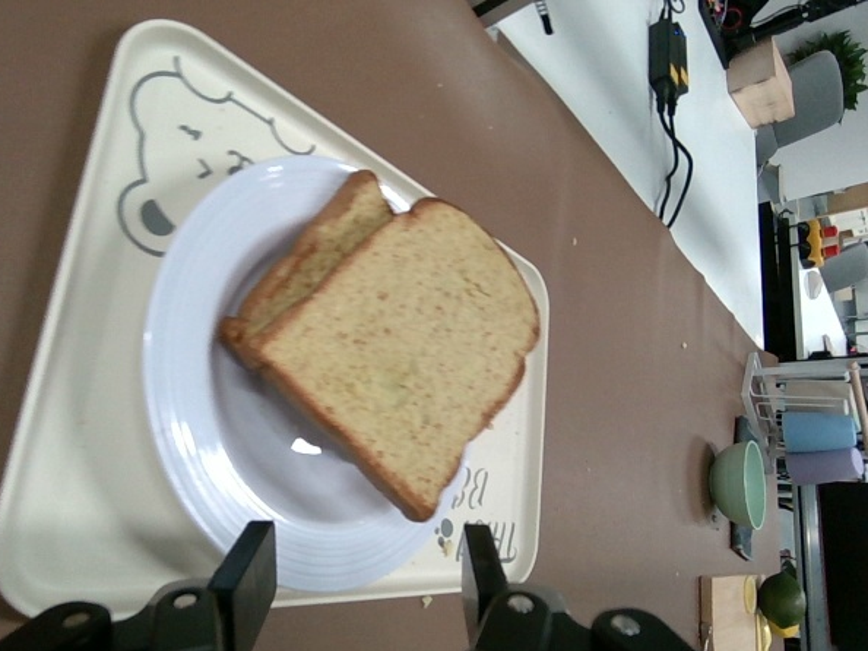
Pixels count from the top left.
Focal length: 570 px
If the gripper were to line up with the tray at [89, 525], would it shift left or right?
left
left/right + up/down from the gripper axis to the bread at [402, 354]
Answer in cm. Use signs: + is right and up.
0.9, 5.4
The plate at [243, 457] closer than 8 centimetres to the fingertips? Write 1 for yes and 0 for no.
0
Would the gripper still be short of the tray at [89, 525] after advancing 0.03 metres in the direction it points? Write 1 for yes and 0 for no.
1
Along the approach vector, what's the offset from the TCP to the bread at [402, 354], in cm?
11.5
